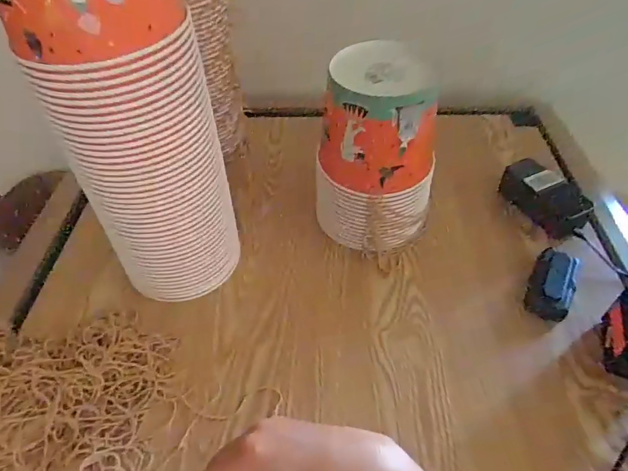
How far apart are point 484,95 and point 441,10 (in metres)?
0.21

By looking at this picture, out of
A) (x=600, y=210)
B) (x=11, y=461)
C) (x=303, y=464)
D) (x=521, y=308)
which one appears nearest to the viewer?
(x=303, y=464)

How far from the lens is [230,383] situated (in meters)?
0.53

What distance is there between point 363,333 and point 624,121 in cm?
100.2

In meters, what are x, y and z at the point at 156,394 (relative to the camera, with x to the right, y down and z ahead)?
(-0.181, 0.182, 0.505)

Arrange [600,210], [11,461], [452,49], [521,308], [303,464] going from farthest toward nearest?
1. [452,49]
2. [600,210]
3. [521,308]
4. [11,461]
5. [303,464]

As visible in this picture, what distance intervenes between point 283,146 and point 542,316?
511 millimetres

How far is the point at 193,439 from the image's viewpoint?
1.573 feet

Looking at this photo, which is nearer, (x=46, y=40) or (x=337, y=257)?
(x=46, y=40)

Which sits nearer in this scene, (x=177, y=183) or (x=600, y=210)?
(x=177, y=183)

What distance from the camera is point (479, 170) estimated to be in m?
0.85

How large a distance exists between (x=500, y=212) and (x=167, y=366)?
559mm

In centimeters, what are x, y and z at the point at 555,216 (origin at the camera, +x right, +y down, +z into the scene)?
(35.0, -2.7, 65.8)

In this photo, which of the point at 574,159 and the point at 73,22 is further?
the point at 574,159

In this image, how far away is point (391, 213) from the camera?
23.53 inches

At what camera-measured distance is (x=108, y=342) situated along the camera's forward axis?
0.53 metres

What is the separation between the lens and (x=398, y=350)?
1.807 ft

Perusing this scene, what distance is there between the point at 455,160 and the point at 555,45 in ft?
0.84

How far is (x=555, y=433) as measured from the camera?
1.599 ft

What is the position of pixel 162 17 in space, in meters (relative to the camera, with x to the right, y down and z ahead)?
(-0.129, -0.185, 0.374)

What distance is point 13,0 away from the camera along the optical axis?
326 millimetres

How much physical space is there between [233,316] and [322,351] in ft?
0.42

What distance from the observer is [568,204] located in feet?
2.19
